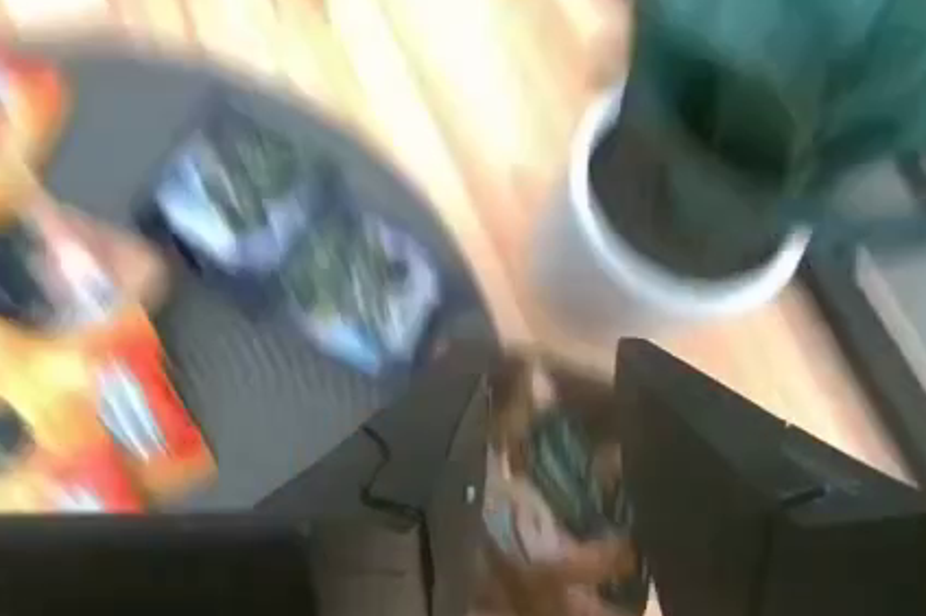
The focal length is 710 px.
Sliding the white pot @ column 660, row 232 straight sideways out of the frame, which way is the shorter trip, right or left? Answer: Right
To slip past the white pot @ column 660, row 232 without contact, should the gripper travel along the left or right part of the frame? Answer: Left
